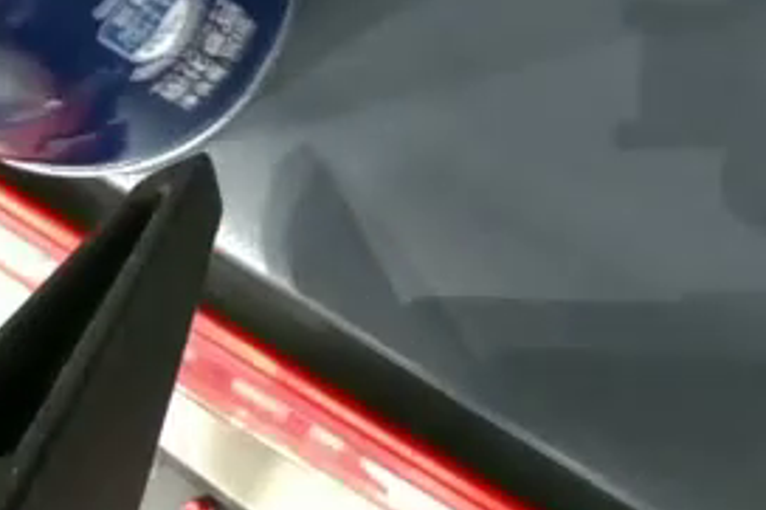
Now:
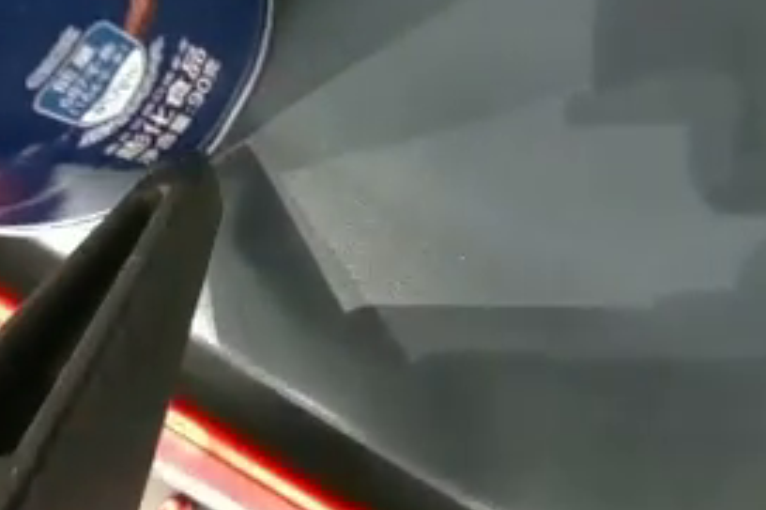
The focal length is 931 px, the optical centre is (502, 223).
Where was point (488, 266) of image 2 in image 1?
[491, 205]
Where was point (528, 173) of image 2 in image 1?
[527, 123]
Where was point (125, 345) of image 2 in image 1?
on the gripper
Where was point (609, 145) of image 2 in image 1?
[600, 99]
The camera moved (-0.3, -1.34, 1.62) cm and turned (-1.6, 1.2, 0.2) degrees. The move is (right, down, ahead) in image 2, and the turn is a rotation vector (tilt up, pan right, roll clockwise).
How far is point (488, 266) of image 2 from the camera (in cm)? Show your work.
Match in image 1: (491, 205)
Lens distortion: small
Corrected for the turn = (491, 205) rotated by (1.6, -1.2, -0.2) degrees = (471, 179)
Disparity in y = 179 - 266 = -87 px
Pixels from centre = 179 - 223 = -44 px
Depth = (focal length * move down - pixels from centre * move ahead) / disparity = (931 * (-1.34) - (-44) * 1.62) / (-87) = (-1247.54 - (-71.28)) / (-87) = -1176.26 / (-87) = 13.5 cm
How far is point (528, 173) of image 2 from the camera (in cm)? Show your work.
Match in image 1: (527, 123)
Lens distortion: small
Corrected for the turn = (527, 123) rotated by (1.6, -1.2, -0.2) degrees = (507, 97)
Disparity in y = 97 - 173 = -76 px
Pixels from centre = 97 - 223 = -126 px
Depth = (focal length * move down - pixels from centre * move ahead) / disparity = (931 * (-1.34) - (-126) * 1.62) / (-76) = (-1247.54 - (-204.12)) / (-76) = -1043.42 / (-76) = 13.7 cm
